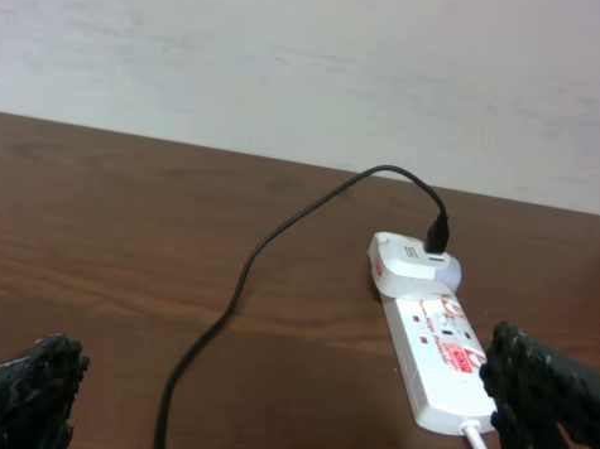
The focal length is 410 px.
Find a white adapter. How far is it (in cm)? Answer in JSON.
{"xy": [417, 276], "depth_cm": 33.6}
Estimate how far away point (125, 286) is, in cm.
33.9
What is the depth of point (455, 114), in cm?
57.6
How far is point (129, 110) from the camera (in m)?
0.592
